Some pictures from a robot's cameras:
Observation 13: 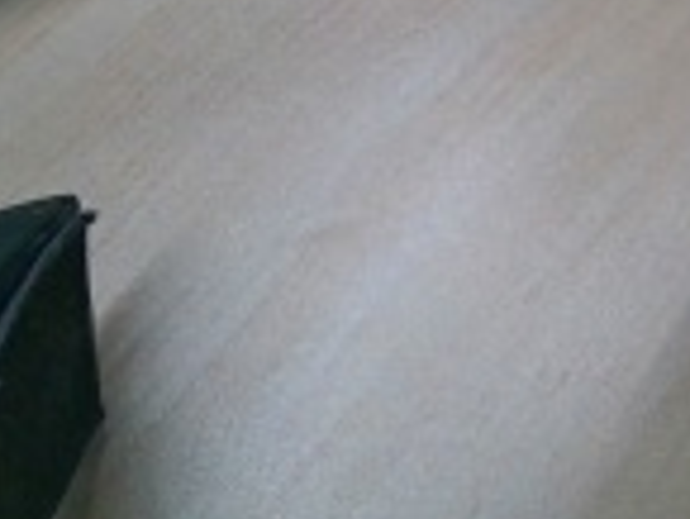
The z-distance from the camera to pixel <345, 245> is 11 centimetres.
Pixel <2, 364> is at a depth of 8 centimetres.
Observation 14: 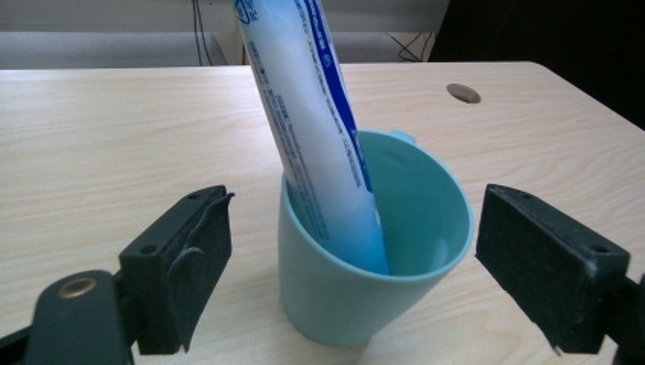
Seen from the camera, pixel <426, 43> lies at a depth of 207 centimetres.
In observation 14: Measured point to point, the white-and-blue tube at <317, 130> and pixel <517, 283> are 8 centimetres apart.
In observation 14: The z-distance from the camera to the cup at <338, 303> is 14 centimetres.
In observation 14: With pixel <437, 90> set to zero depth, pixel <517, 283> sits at -37 centimetres.
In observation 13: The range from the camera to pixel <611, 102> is 12 centimetres.
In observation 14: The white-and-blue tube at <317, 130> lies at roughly 12 centimetres from the camera.
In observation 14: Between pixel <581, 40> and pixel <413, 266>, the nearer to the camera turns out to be pixel <413, 266>.
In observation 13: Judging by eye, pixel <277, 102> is 12 centimetres from the camera.
